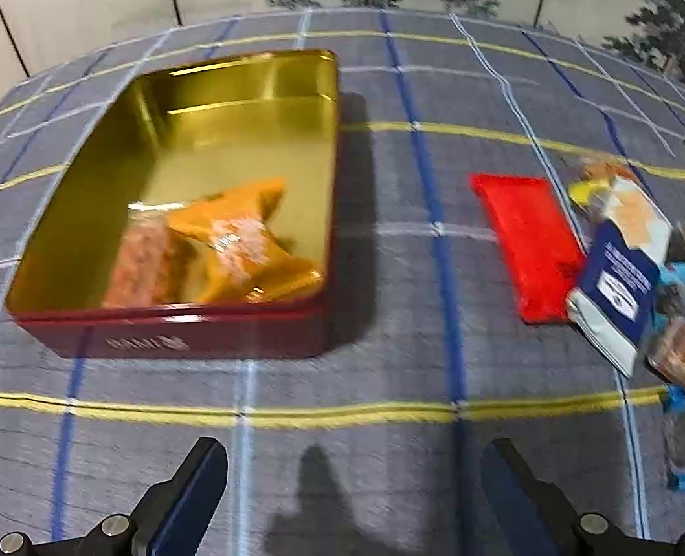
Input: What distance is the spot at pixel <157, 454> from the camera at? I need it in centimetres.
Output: 16.0 cm, roughly.
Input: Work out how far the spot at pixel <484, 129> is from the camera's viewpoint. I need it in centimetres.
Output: 29.8 cm from the camera.
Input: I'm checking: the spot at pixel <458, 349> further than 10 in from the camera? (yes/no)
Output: no
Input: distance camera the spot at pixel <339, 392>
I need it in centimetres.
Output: That's 17.7 cm.
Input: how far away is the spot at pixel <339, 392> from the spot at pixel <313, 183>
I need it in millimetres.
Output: roughly 141 mm
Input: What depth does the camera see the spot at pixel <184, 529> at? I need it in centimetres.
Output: It's about 7.1 cm away.
